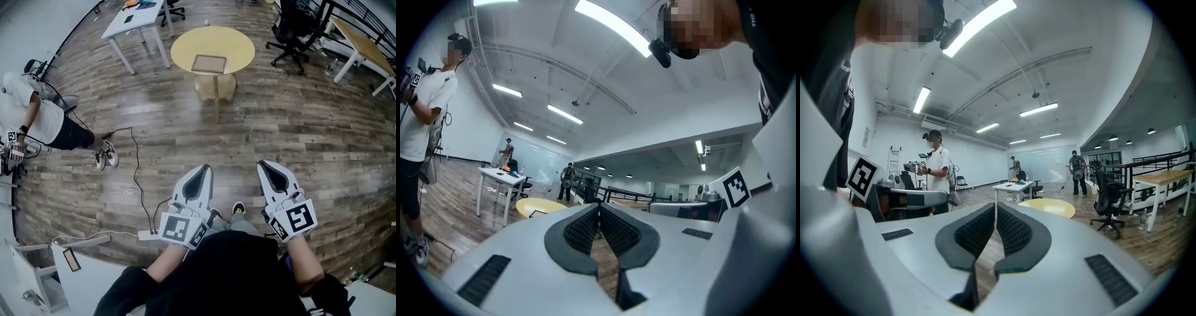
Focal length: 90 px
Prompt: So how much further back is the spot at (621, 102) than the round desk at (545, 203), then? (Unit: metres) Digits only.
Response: 1.42

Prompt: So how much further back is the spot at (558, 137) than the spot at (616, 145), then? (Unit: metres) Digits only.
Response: 3.19

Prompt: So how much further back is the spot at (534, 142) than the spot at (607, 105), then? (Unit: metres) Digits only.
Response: 2.51

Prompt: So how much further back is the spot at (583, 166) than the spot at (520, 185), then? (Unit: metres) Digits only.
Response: 5.30

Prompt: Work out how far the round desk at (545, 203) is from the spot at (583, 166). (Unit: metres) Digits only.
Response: 5.97

